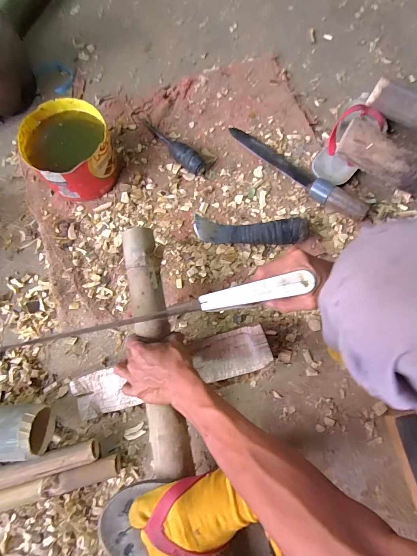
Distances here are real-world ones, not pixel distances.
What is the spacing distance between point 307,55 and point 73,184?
56.6cm

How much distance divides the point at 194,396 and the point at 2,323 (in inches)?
15.33

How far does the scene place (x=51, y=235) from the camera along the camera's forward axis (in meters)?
0.55

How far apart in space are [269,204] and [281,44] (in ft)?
1.27

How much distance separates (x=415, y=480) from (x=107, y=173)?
2.261 feet

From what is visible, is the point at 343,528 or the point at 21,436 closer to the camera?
the point at 343,528

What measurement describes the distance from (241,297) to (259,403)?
0.24 metres

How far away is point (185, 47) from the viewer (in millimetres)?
668

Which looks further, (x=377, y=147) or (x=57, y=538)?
(x=377, y=147)

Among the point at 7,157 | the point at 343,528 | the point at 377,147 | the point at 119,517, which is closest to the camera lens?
the point at 343,528

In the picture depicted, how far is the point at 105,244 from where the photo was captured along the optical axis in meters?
0.55

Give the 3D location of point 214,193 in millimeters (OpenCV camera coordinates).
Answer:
(12, -161, 569)

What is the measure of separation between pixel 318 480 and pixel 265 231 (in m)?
0.37

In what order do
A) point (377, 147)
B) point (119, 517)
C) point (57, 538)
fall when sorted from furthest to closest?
point (377, 147) > point (57, 538) > point (119, 517)

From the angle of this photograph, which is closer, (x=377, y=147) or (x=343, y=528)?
(x=343, y=528)

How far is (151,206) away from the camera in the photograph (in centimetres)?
56.9

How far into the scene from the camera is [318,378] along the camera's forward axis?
0.48 m

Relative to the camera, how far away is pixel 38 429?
1.305 feet

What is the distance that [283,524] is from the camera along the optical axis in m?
0.21

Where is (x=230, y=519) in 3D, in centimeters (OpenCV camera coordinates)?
(2.6, 27.7, 34.0)

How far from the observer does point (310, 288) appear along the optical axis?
31.7cm

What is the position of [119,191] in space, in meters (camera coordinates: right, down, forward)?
(-0.173, -0.167, 0.577)

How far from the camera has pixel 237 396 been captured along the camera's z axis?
483 millimetres
